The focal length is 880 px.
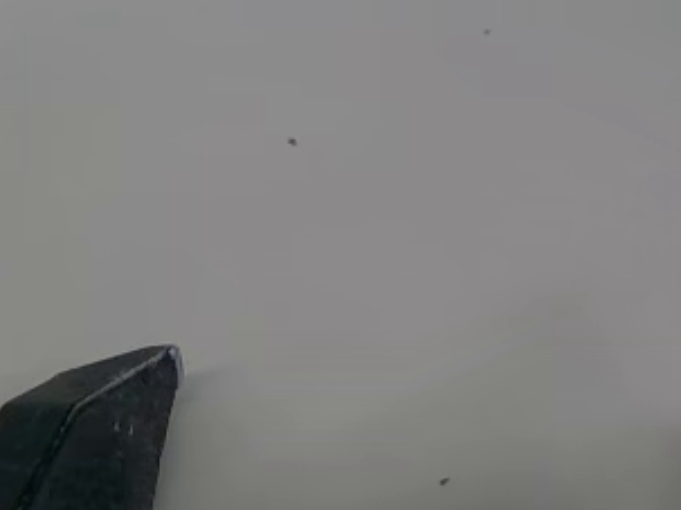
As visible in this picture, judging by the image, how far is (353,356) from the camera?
0.120m

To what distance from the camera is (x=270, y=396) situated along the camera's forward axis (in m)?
0.112

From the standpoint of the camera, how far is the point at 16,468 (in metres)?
0.068

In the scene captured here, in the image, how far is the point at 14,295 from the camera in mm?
116

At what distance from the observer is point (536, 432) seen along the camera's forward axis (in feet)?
0.384

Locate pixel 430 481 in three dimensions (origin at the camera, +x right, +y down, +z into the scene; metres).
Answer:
(0.011, 0.029, 0.108)

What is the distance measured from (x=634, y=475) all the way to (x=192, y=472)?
0.195ft

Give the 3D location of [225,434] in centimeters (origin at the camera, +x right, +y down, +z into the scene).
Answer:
(-1.4, 2.2, 10.7)

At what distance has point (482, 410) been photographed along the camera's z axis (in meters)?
0.118

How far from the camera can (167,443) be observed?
4.10 inches

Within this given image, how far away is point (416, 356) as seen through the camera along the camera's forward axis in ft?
0.403

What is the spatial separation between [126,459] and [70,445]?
1.3 centimetres

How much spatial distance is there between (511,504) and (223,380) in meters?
0.040

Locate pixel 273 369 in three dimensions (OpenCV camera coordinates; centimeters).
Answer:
(-0.9, 1.5, 11.5)

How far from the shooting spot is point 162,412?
94 millimetres
